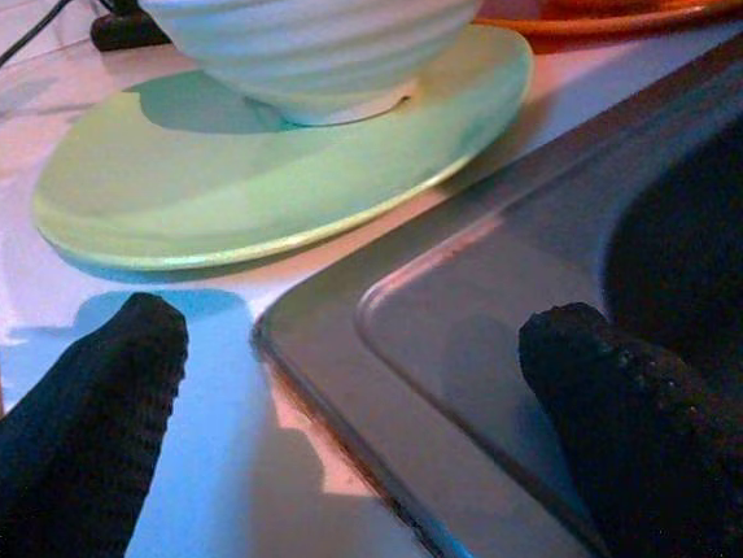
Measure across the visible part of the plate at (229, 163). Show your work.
Real size ≈ 19.7 cm
Endpoints: (32, 195), (513, 118)
Size in the image = √((513 − 32)² + (195 − 118)²) = 487 px
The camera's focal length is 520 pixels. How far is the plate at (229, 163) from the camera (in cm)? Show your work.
Distance = focal length × real size ÷ size in the image = 520 × 19.7 ÷ 487 = 21.0 cm
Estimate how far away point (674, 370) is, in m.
0.069
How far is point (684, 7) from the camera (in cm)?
24.2
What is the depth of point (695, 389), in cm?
6.6
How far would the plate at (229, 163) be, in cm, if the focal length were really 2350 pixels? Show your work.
Distance = focal length × real size ÷ size in the image = 2350 × 19.7 ÷ 487 = 95.1 cm
